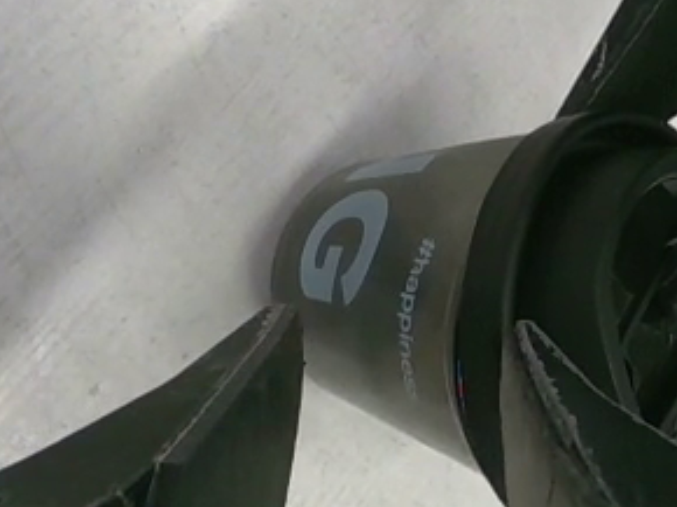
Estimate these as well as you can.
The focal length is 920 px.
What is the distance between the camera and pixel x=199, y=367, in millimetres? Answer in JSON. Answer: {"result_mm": 119}
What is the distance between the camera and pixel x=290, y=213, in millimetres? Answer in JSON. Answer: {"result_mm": 248}
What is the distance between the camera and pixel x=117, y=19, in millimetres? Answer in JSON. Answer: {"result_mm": 217}
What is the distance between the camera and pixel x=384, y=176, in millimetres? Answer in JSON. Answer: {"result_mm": 214}
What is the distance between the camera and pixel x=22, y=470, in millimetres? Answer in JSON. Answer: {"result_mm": 87}
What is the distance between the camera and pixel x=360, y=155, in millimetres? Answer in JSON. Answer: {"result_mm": 260}
